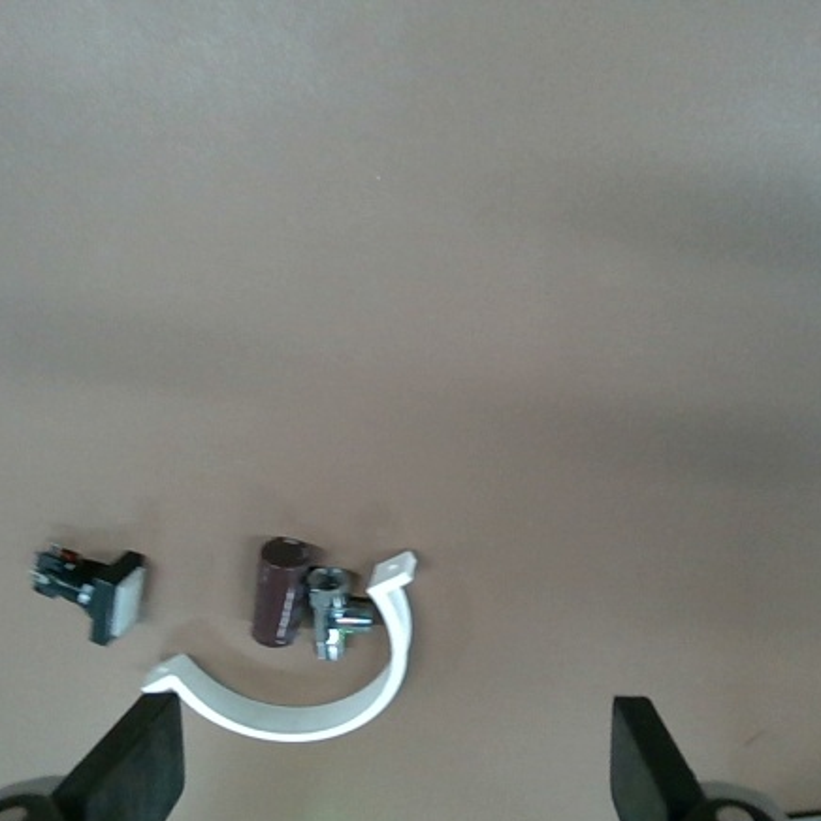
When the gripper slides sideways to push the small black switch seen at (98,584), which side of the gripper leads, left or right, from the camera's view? Left
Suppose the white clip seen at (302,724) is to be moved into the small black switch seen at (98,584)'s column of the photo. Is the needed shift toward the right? No
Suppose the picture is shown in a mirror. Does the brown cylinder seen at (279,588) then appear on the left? No
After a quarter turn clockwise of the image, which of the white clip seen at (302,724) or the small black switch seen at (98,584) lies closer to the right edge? The small black switch
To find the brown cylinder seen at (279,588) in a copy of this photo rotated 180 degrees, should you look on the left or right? Right
